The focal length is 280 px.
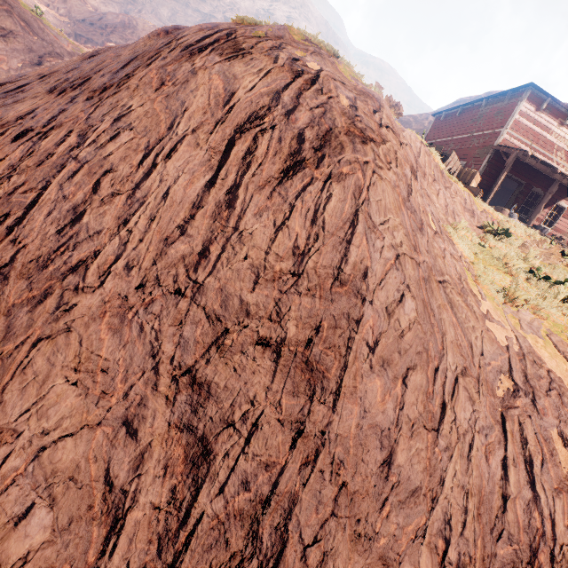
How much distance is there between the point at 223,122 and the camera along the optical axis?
12.0 feet

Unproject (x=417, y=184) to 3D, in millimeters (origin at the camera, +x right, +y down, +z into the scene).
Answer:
(2434, -1820, 5176)

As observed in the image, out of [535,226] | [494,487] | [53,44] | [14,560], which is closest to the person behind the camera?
[14,560]

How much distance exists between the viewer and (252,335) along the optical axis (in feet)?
9.44

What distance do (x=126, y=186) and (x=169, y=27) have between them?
5.70 metres

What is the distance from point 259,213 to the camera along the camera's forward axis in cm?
316

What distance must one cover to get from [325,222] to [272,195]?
67 centimetres

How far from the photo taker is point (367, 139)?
3820mm

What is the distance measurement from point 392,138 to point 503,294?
10.7 ft

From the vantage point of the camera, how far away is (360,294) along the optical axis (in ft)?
9.86

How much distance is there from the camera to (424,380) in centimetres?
302

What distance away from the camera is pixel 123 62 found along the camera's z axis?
5477mm

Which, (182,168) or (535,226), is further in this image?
(535,226)

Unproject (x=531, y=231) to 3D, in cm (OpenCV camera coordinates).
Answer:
(902, -193, 1036)

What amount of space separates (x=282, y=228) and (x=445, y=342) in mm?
2337

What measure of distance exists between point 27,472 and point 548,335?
6.68 m

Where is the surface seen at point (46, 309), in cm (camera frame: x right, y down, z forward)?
(-248, 26, 297)

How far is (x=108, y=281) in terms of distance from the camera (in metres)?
3.06

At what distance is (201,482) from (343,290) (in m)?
2.28

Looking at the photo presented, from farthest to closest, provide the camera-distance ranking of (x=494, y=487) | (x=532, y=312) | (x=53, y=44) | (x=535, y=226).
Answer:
1. (x=53, y=44)
2. (x=535, y=226)
3. (x=532, y=312)
4. (x=494, y=487)

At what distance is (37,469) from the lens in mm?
2518

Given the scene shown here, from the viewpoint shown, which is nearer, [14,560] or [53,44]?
[14,560]

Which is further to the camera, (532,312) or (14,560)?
(532,312)
